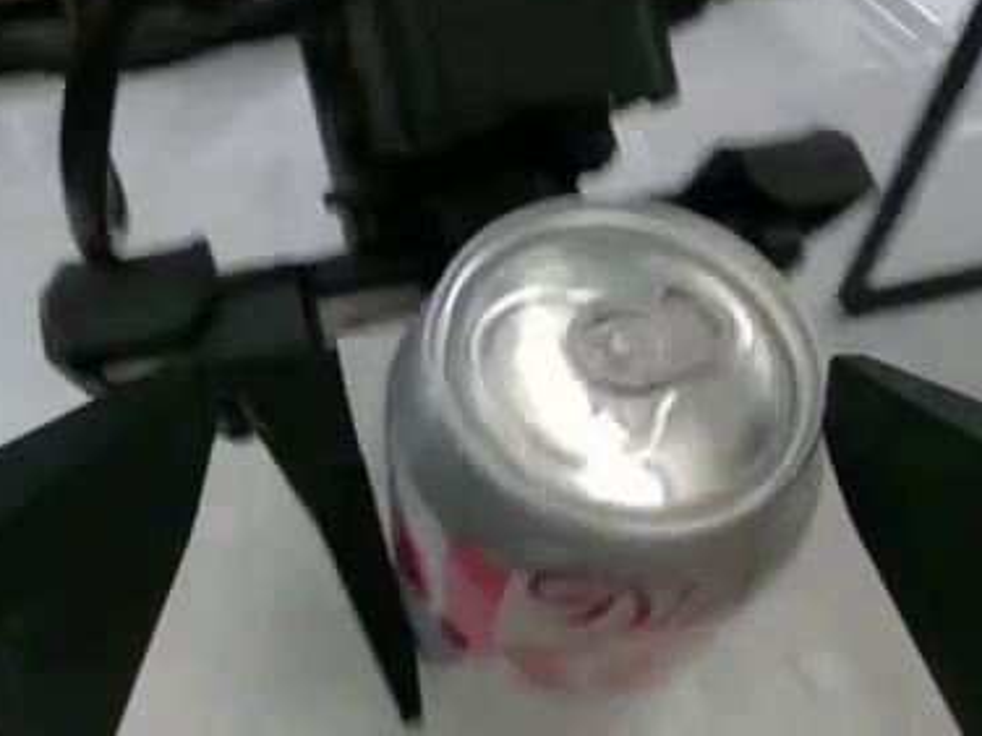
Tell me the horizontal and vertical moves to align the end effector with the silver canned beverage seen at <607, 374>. 0.011 m right, 0.005 m up
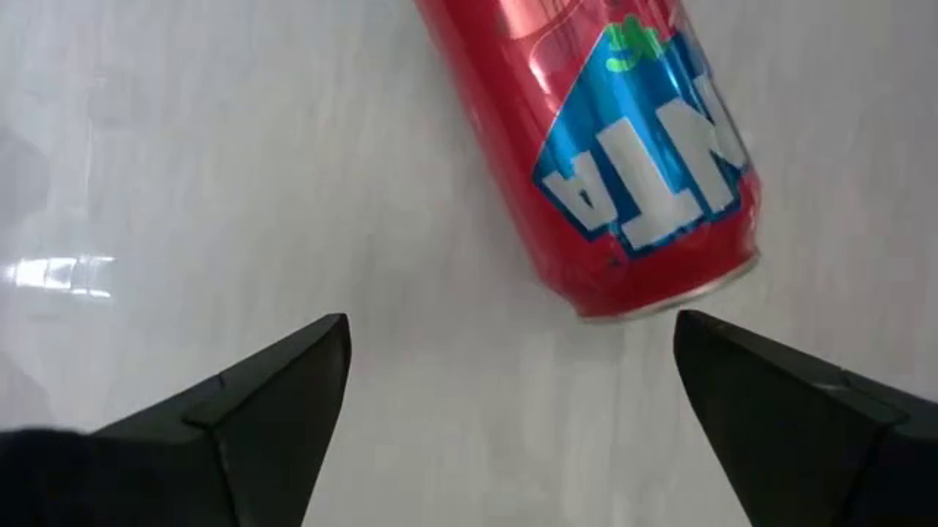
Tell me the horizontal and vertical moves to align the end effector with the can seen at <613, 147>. 0.023 m right, 0.042 m up
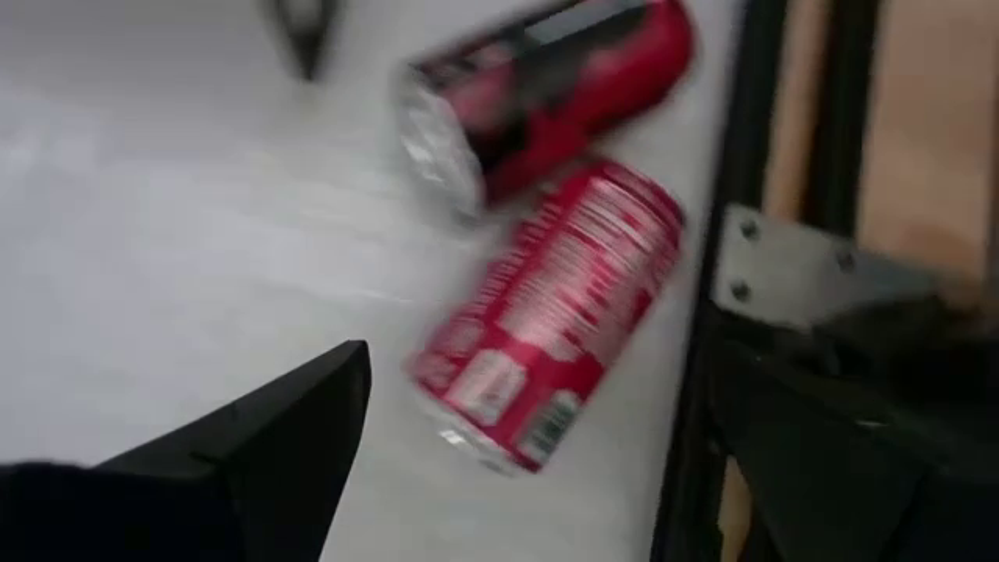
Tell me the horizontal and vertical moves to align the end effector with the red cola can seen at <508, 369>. 0.007 m left, 0.035 m down
